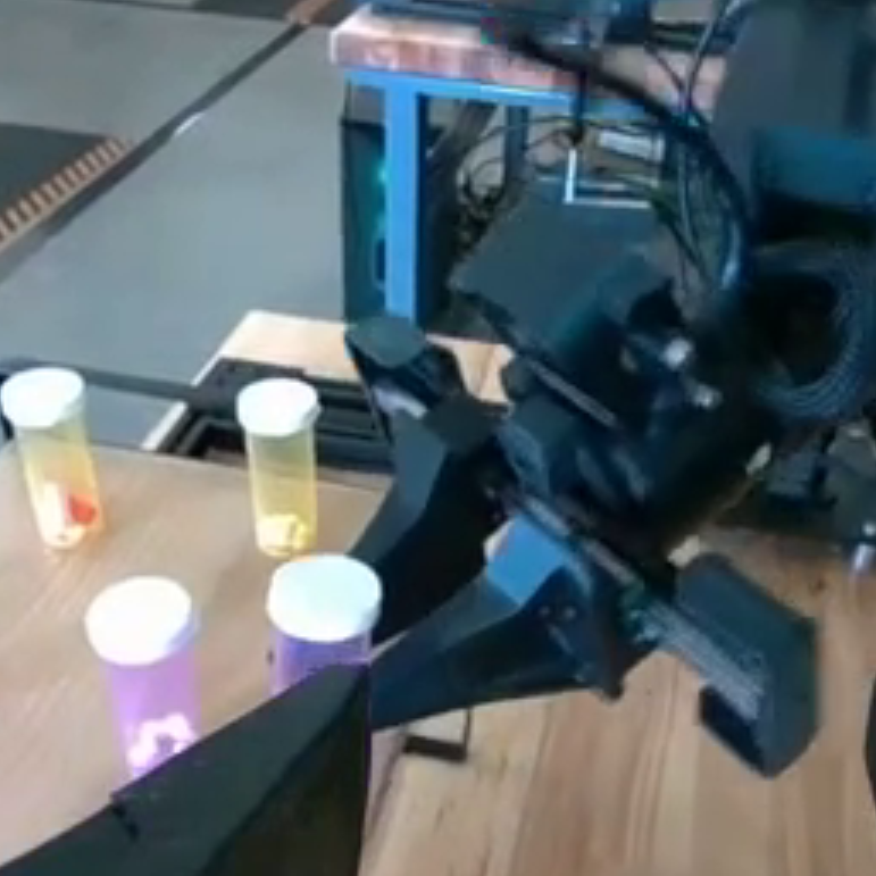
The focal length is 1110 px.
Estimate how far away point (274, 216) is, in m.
2.954
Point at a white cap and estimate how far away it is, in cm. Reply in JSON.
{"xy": [138, 622], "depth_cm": 28.9}
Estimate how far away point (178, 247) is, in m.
2.779
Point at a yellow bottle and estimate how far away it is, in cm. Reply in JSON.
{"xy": [281, 403], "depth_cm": 37.7}
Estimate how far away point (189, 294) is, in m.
2.588
